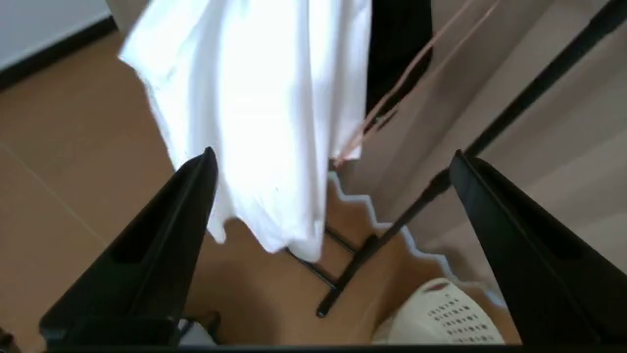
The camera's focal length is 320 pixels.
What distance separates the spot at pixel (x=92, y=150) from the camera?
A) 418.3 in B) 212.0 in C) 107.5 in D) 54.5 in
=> D
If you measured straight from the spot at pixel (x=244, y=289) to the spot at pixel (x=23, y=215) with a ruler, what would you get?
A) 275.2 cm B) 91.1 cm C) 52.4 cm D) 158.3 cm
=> B
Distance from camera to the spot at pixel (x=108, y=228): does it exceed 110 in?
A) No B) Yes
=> A
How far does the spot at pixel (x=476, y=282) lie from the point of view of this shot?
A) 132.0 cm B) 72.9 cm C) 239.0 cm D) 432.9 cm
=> A
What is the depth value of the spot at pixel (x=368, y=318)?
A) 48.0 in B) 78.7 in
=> A
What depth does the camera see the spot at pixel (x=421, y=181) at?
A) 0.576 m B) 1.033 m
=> B
